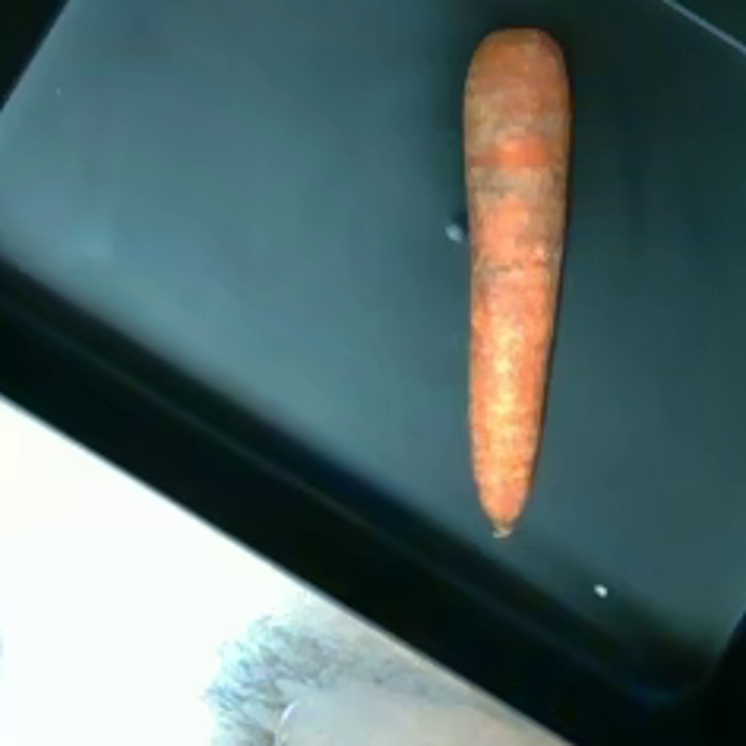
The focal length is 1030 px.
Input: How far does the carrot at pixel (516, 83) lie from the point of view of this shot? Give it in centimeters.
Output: The depth is 25.5 cm.
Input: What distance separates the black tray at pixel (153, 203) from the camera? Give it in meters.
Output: About 0.280 m.
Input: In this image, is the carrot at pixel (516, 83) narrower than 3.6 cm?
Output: Yes.
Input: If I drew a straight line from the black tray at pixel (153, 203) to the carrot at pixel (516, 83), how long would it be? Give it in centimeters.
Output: They're about 10.3 cm apart.
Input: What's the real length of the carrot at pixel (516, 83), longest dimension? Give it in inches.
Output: Roughly 5.0 in.
